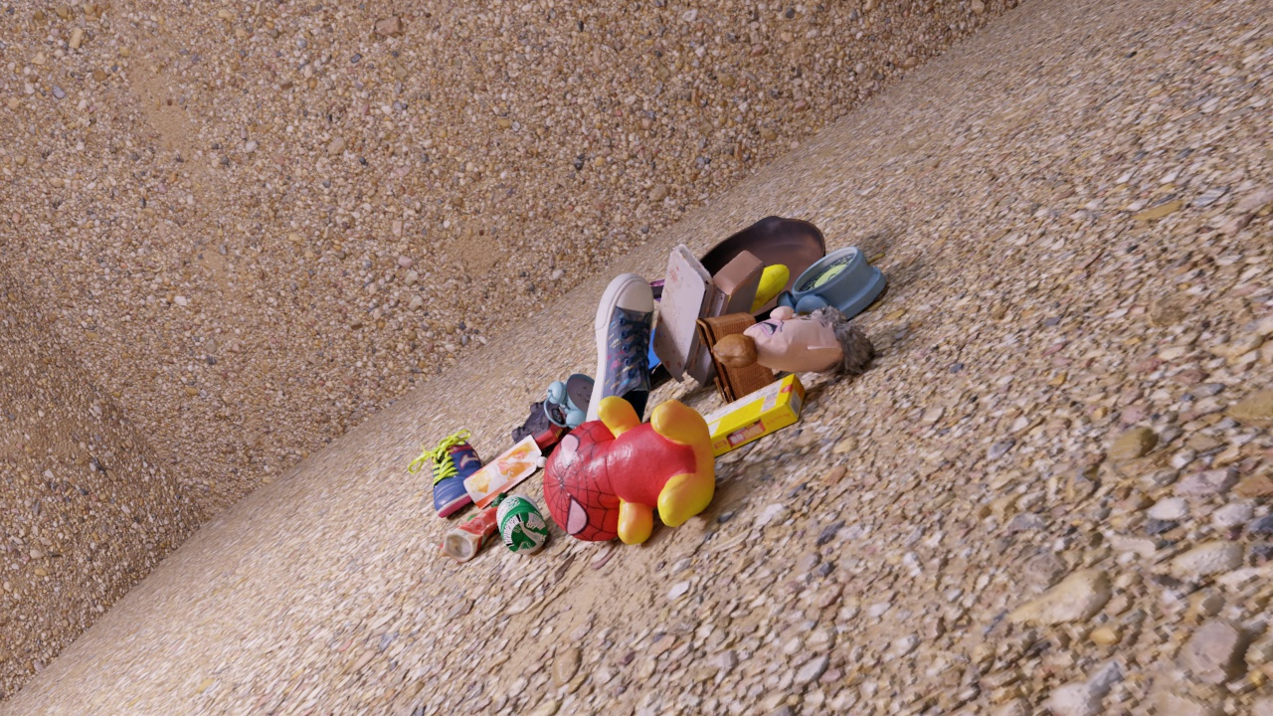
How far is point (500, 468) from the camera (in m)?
1.34
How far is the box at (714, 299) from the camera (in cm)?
117.2
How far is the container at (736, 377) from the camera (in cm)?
108.0
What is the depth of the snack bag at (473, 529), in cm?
123.2
